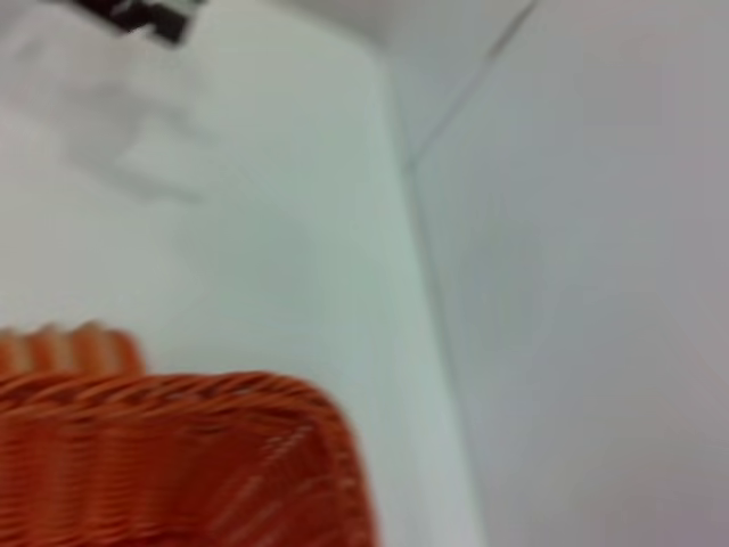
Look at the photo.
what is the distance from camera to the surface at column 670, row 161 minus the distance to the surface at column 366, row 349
That's about -6.7cm.
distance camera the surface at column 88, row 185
Its depth is about 41.6cm.
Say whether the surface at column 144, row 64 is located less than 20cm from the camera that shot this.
no
